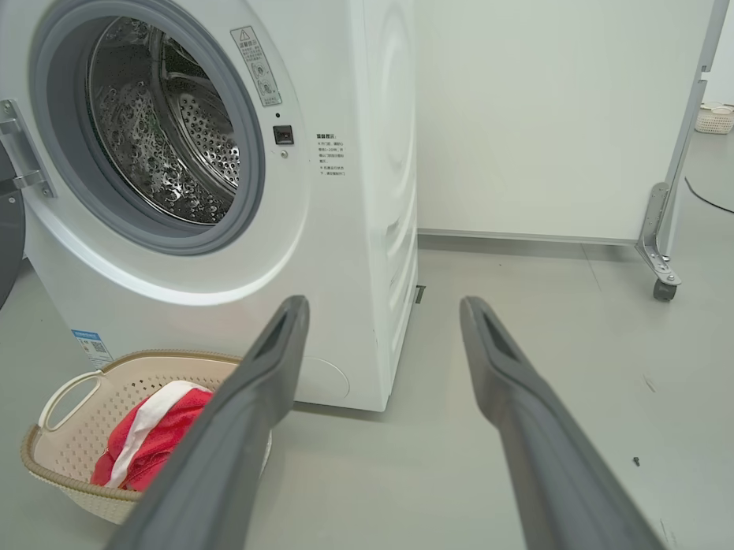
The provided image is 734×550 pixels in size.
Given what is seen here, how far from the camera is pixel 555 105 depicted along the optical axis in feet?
2.99

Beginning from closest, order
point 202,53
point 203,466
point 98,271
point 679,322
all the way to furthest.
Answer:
point 203,466
point 202,53
point 98,271
point 679,322

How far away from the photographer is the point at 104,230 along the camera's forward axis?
0.59 metres

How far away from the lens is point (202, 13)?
1.382ft

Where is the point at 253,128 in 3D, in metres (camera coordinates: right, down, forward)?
(-0.134, -0.172, 0.461)

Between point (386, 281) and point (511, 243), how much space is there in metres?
0.75

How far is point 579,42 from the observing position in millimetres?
841

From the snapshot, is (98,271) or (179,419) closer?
(179,419)

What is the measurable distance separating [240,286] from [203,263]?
6.6cm

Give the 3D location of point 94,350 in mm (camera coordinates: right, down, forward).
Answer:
(-527, 144, 724)

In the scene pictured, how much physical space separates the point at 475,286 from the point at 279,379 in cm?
97.8

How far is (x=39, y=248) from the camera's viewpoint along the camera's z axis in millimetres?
622

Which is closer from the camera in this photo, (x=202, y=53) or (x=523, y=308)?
(x=202, y=53)

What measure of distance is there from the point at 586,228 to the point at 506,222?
8.09 inches

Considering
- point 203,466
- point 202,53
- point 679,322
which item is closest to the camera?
point 203,466

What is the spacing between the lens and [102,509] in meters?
0.46

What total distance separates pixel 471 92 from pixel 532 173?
9.95 inches

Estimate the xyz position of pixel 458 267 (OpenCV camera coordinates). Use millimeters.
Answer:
(259, -24, 1114)

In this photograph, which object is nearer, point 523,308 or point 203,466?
point 203,466

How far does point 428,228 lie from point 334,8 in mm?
800

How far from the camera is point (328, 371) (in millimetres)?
615

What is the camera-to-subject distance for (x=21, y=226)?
0.55 m

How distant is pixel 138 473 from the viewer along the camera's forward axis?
20.03 inches
